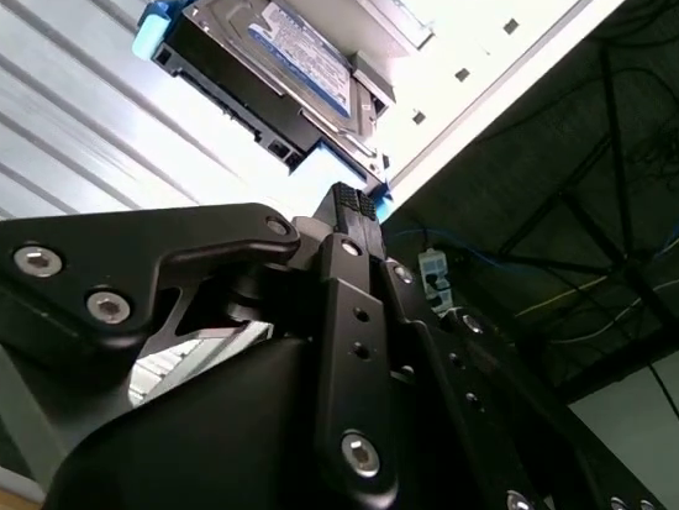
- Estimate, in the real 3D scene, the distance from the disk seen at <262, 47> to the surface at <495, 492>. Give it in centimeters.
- 18.5 cm
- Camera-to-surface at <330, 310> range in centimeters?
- 9.1 cm
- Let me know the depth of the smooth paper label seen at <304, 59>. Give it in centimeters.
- 23.2 cm
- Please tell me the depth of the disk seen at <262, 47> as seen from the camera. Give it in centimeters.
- 20.0 cm
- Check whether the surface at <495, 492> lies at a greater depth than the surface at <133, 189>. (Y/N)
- N
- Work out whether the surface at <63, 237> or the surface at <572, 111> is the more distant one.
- the surface at <572, 111>
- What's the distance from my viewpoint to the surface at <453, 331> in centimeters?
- 11.8 cm
